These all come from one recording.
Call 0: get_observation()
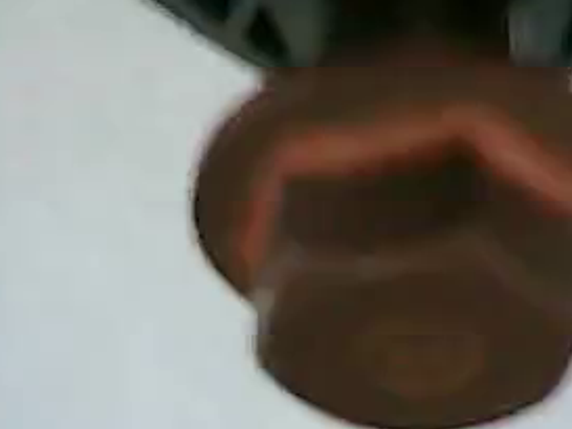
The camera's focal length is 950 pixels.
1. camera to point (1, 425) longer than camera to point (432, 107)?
yep
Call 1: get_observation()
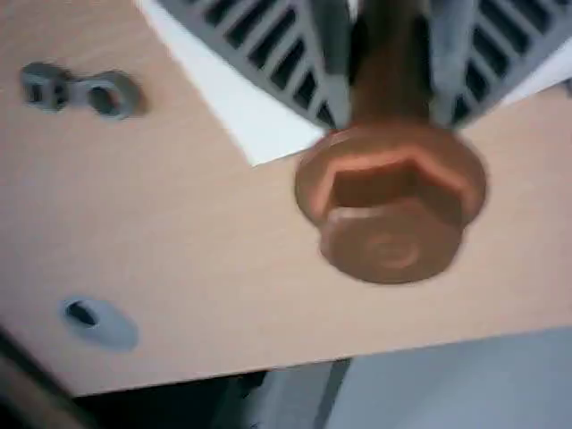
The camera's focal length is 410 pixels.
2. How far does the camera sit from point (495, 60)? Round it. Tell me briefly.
Along the camera's viewing axis, point (495, 60) is 7 centimeters out.
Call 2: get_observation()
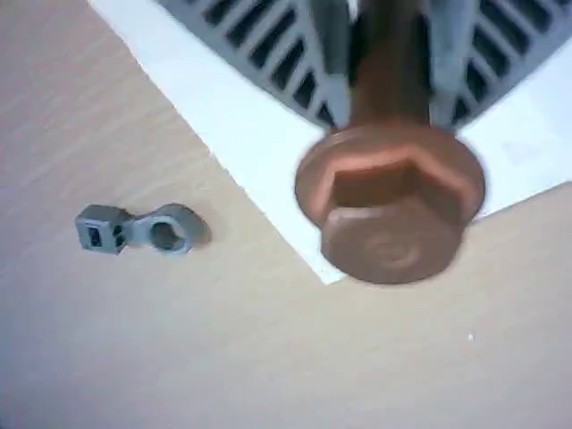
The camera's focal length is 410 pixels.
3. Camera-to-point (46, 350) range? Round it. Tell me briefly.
The camera is separated from point (46, 350) by 32 centimeters.
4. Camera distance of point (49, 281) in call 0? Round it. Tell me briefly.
The distance between the lens and point (49, 281) in call 0 is 22 centimeters.
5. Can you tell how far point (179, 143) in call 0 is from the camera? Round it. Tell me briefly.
The z-distance from the camera to point (179, 143) in call 0 is 21 centimeters.
